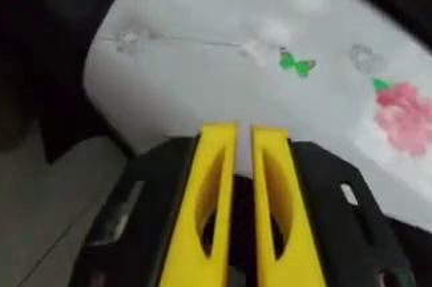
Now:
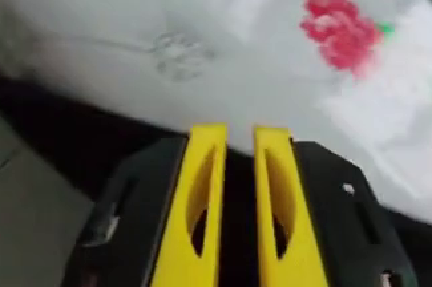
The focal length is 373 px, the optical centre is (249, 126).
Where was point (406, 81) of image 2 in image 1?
out of view
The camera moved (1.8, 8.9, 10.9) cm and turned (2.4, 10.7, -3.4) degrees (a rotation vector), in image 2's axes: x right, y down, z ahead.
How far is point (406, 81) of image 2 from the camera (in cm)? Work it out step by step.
Same point in image 1: out of view, so can't triangulate
Depth ≈ 28.9 cm
